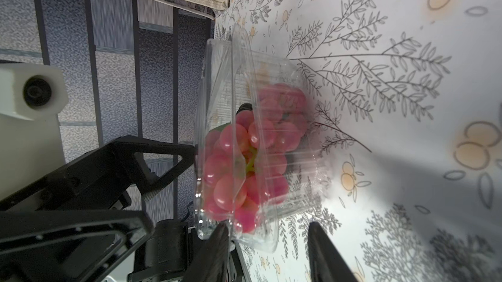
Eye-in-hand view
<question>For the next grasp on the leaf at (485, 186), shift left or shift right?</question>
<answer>Right, that's it.</answer>
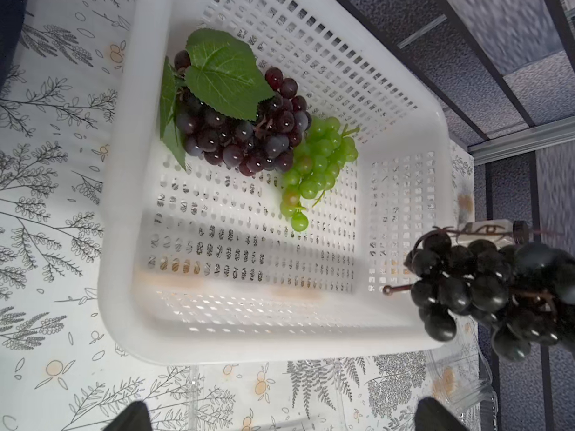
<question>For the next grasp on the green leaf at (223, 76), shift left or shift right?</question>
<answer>Left, that's it.</answer>
